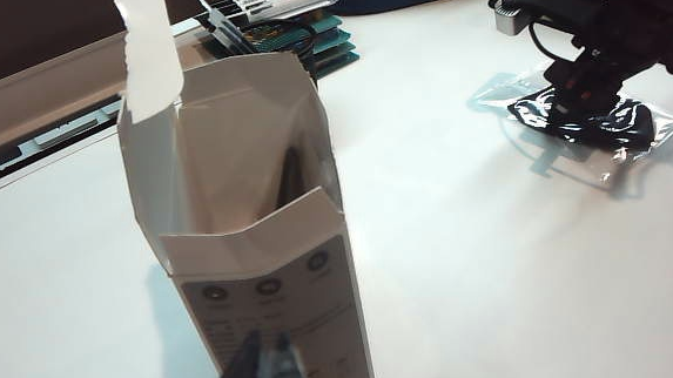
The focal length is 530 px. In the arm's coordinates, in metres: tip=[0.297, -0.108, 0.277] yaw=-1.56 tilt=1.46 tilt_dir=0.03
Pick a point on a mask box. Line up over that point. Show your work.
Mask box: at (249, 242)
Spot straight below the gripper: below the image
Offset right in the image ≈ -0.029 m
Offset up in the image ≈ 0.088 m
Image right, in the arm's axes = (cos(yaw), sin(yaw)) = (cos(-1.56), sin(-1.56)) = (0.011, -1.000)
Image up, in the arm's axes = (-sin(yaw), cos(yaw)) = (1.000, 0.011)
Move = offset right × image right + offset up × image up = -0.029 × (0.011, -1.000) + 0.088 × (1.000, 0.011) = (0.088, 0.030) m
Target = tip + move = (0.297, -0.108) + (0.088, 0.030) = (0.385, -0.078) m
Distance to move = √(0.088² + 0.030²) = 0.093 m
Lined up before the move (within 0.02 m)? 0.093 ≥ 0.02, so no
